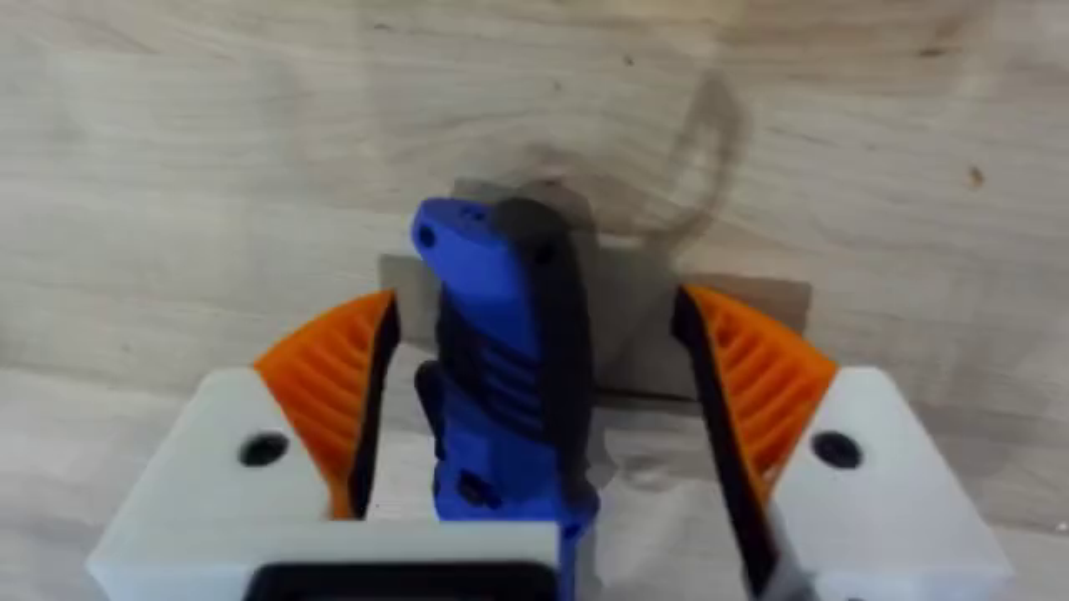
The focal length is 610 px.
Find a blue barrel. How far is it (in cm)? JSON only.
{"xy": [500, 384], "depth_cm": 17.5}
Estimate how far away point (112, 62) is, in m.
0.202
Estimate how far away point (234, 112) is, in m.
0.201
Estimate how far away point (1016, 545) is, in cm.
21.7
